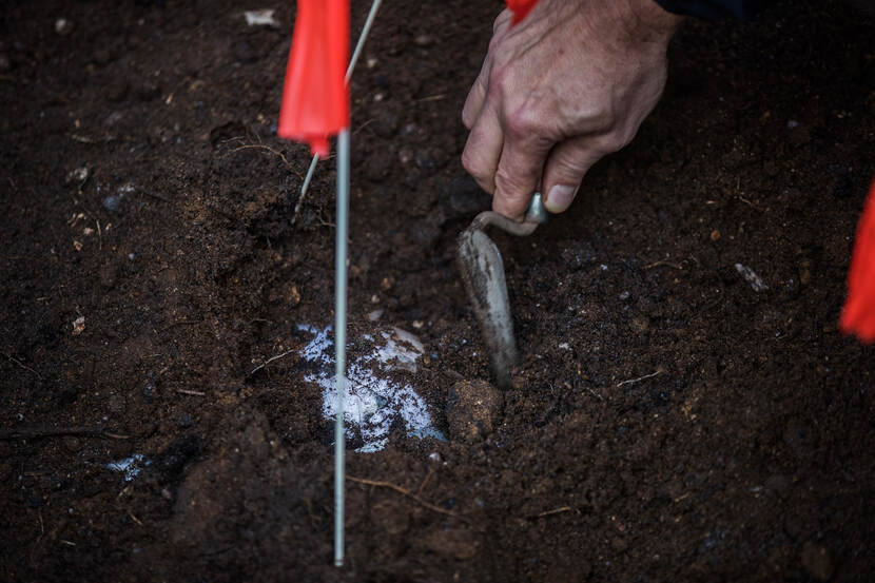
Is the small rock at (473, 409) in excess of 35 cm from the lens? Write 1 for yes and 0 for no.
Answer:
1
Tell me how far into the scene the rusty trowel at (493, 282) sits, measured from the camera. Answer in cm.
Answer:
81.9 cm.
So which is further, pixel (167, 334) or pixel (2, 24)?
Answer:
Pixel (2, 24).
